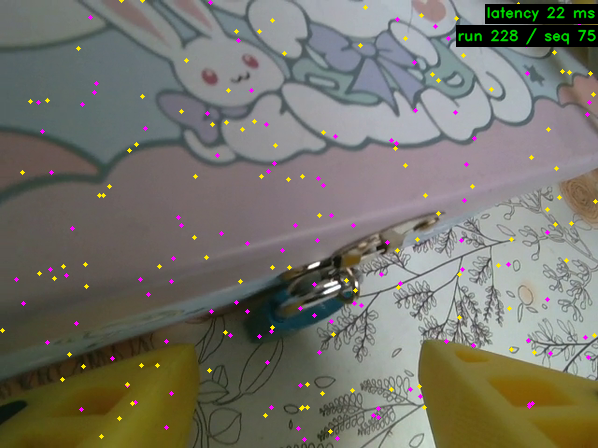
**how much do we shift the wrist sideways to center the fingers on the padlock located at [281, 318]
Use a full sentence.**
In the left-right direction, the padlock located at [281, 318] is displaced from the claw by 7 mm to the left.

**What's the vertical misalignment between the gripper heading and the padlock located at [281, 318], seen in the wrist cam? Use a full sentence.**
Seen from the wrist camera, the padlock located at [281, 318] sits off the gripper axis vertically, at 12 mm up.

